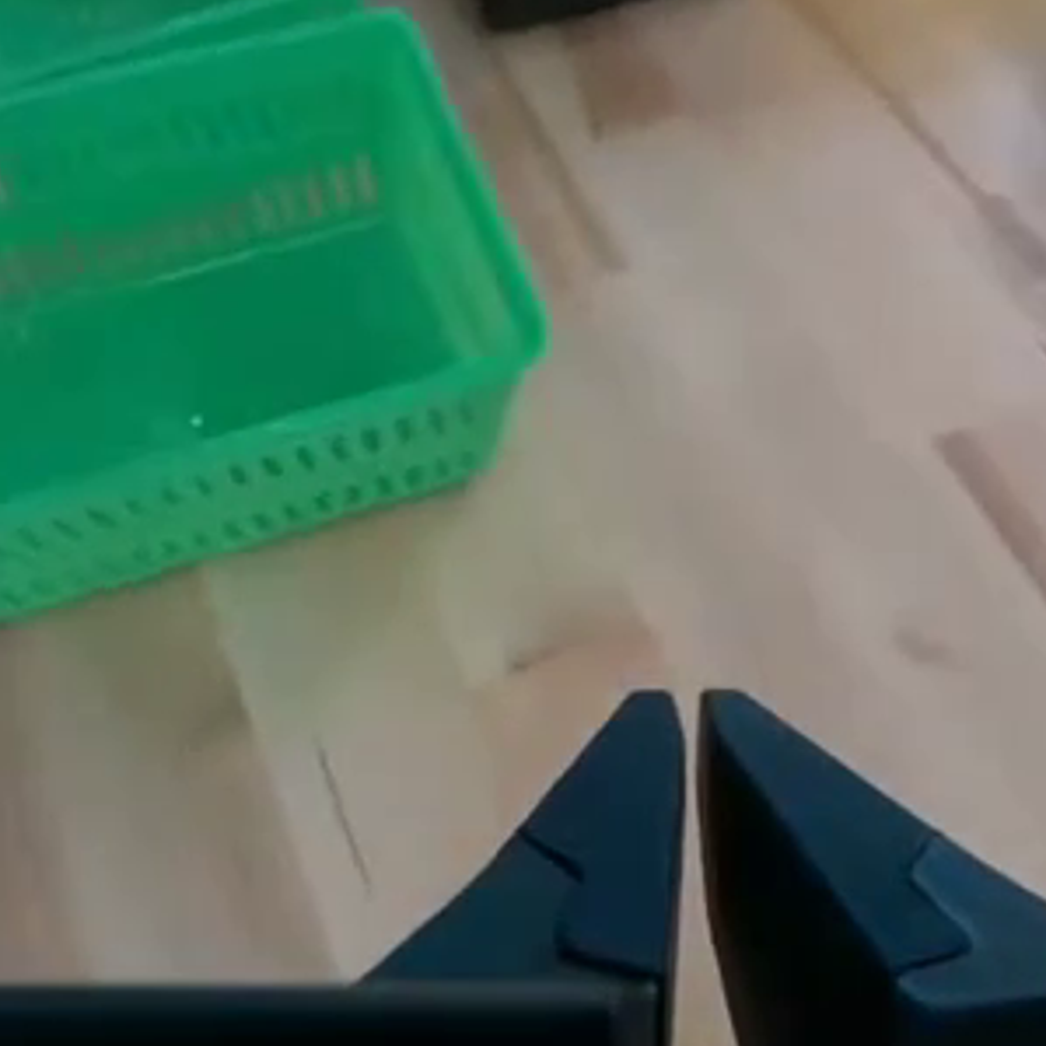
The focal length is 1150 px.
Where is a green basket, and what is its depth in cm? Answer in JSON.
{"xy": [145, 323], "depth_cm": 31.4}
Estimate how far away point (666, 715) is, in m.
0.102
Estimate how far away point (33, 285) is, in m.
0.311
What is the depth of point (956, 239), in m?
0.331
